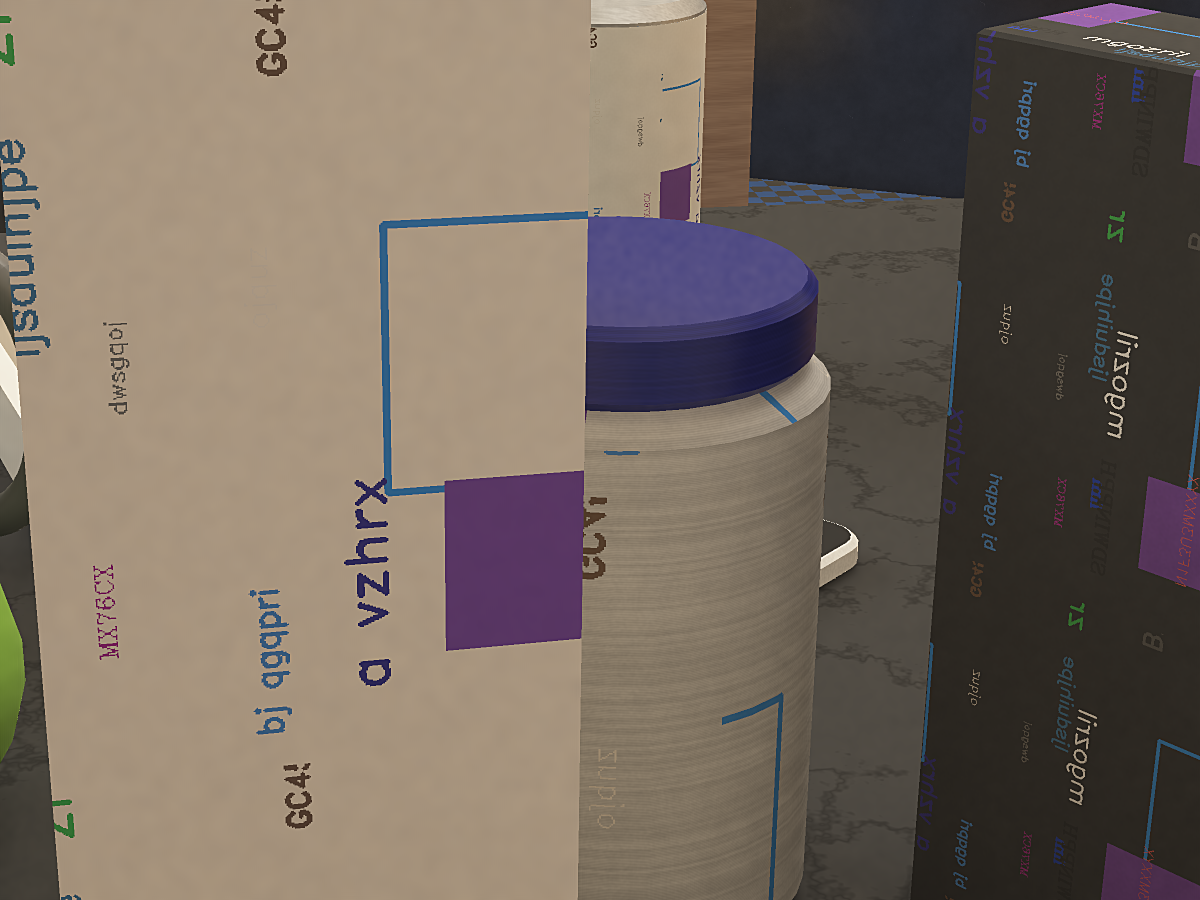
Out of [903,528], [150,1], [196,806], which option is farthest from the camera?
[903,528]

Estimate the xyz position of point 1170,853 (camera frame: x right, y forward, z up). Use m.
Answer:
(0.098, 0.396, -0.069)

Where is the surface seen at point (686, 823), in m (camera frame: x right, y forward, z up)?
(0.015, 0.411, -0.067)

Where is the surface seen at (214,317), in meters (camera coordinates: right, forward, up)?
(-0.041, 0.246, 0.014)

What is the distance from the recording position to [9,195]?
0.236 m

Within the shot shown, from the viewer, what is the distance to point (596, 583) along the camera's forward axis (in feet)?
1.284

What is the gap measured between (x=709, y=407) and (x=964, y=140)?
3.426m

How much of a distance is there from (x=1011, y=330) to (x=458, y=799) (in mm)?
159

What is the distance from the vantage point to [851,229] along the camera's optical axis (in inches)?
35.20

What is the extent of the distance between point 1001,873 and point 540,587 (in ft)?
0.619

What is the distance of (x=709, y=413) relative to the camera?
0.388m

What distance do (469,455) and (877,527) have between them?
14.81 inches

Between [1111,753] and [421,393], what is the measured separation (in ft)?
0.624

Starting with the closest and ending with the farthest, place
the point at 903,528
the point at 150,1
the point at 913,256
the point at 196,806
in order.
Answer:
1. the point at 150,1
2. the point at 196,806
3. the point at 903,528
4. the point at 913,256

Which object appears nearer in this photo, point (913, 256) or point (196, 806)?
point (196, 806)

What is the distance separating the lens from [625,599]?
392mm

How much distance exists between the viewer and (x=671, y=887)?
415 mm

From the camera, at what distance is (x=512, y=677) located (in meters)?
0.270

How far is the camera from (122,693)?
0.259m

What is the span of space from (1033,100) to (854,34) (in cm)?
342.4

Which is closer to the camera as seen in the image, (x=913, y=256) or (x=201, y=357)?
(x=201, y=357)

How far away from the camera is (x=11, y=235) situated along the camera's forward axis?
23.8 centimetres
